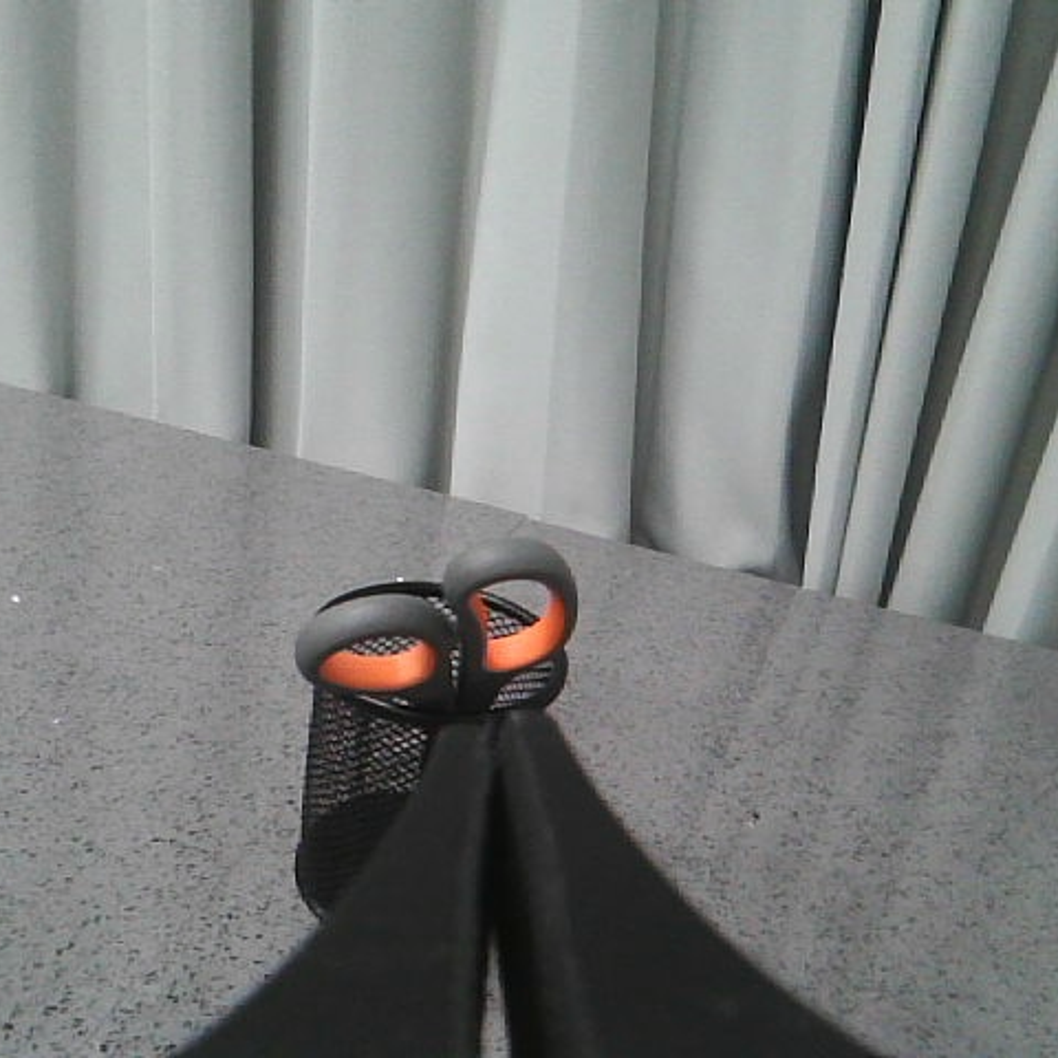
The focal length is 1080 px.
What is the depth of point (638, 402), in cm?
71.8
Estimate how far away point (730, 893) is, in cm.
41.1
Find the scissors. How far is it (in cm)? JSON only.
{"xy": [441, 651], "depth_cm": 32.0}
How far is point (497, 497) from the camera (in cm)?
74.6
